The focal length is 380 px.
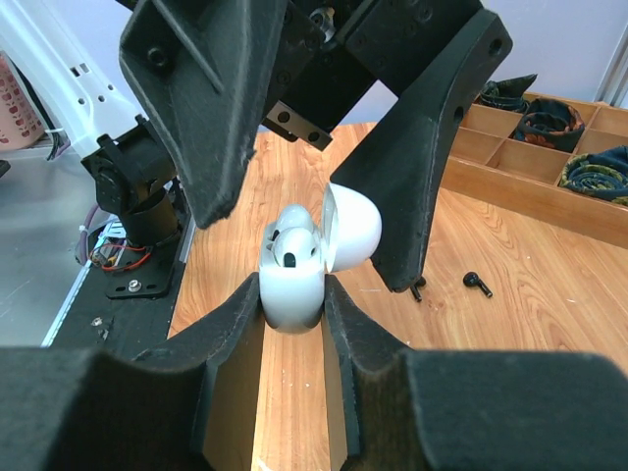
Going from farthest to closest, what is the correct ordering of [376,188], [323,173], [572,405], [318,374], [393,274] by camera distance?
1. [323,173]
2. [318,374]
3. [376,188]
4. [393,274]
5. [572,405]

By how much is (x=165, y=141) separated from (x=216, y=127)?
2.4 cm

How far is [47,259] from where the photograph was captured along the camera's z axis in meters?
0.48

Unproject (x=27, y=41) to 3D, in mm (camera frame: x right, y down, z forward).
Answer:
(-246, -167, 329)

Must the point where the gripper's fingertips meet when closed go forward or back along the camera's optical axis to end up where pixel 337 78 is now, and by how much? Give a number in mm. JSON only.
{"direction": "forward", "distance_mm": 24}

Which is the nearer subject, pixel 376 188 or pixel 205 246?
pixel 376 188

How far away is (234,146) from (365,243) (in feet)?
0.15

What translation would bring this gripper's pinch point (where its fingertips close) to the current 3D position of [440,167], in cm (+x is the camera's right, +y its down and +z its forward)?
(5.8, -4.6, 0.4)

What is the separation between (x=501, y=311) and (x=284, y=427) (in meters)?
0.24

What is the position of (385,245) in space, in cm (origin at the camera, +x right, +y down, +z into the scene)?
(3.0, 0.5, 15.4)

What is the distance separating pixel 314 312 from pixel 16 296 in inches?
18.41

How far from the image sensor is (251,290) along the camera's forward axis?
0.405 ft

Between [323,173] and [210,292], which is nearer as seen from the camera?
[210,292]

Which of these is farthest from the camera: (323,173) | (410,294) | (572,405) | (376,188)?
(323,173)

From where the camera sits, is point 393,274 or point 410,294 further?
point 410,294

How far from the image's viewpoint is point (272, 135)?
26.83 inches

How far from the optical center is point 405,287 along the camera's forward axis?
144 mm

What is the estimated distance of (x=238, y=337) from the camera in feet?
0.28

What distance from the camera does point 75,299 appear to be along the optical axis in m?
0.42

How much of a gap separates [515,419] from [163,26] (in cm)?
13.9

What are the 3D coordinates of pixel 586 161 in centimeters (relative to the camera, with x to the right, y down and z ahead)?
(33.9, -8.8, 46.5)

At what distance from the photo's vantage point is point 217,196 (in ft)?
0.29

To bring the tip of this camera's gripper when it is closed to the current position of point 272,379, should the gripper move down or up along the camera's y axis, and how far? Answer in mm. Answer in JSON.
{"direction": "down", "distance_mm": 112}

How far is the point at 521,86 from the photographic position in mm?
575

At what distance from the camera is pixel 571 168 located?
459 mm

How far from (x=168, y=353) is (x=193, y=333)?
16 millimetres

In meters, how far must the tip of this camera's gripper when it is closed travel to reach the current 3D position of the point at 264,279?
0.04
